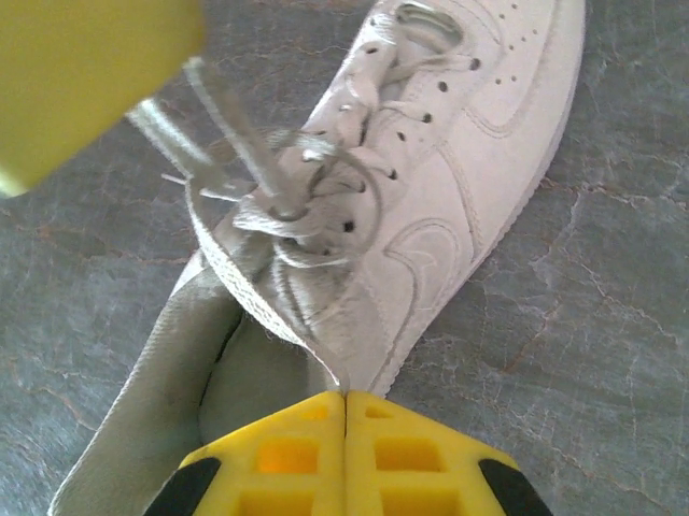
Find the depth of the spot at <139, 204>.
0.265 m
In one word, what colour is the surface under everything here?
Grey
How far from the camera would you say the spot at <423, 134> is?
0.144 m
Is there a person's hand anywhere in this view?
No, there is no hand in view.
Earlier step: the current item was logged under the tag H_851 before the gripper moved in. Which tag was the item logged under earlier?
H_851
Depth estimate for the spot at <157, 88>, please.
0.063 m
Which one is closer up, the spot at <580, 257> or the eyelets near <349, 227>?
the eyelets near <349, 227>
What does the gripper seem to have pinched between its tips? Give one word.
Lace
